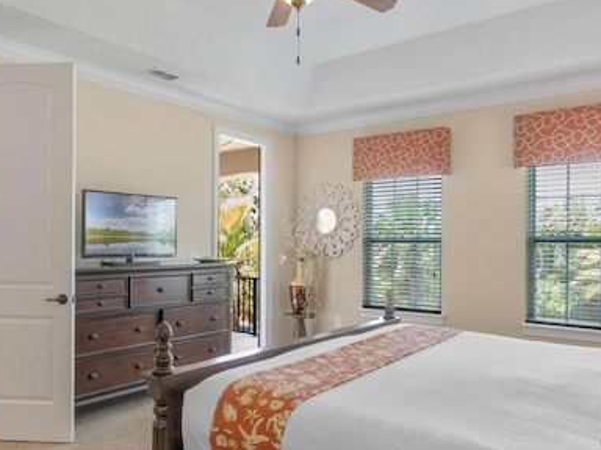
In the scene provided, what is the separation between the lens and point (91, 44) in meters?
3.57

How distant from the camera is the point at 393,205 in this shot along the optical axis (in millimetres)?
5383

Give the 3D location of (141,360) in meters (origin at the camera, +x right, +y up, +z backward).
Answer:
(-1.18, -1.00, -3.81)

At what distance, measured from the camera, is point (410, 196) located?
5.27 m

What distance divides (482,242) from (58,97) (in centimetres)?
366

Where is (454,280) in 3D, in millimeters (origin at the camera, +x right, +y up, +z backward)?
(1432, -519, -4932)

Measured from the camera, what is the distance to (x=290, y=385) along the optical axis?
1932 mm

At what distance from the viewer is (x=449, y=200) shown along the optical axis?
5000 millimetres

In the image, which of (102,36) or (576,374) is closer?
(576,374)

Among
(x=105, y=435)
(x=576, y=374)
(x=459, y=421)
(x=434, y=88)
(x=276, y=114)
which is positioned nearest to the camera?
(x=459, y=421)

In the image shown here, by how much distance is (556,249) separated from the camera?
4.48m

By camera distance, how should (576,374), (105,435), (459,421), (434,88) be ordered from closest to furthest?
(459,421) → (576,374) → (105,435) → (434,88)

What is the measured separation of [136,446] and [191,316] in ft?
4.14

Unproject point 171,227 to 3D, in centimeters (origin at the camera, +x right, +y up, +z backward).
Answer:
(-114, -2, -452)

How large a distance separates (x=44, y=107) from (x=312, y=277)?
3383mm

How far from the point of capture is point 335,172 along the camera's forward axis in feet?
18.9

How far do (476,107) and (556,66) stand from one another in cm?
87

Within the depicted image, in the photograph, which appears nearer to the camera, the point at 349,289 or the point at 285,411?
the point at 285,411

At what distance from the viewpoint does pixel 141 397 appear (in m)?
3.95

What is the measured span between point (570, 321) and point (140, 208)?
3664 millimetres

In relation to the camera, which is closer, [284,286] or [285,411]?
[285,411]

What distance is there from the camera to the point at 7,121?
3183mm

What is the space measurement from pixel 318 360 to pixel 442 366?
21.3 inches
